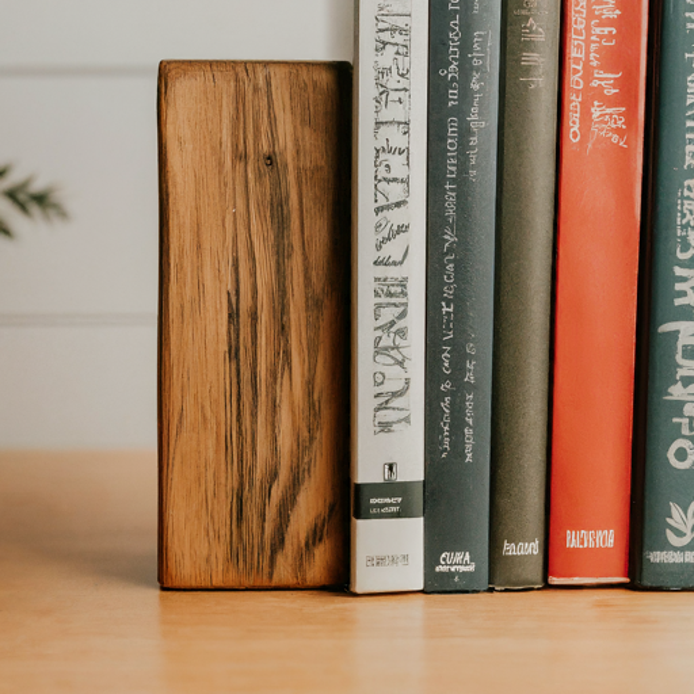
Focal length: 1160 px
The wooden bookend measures 6 cm across.
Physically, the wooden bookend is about 17 cm in length.
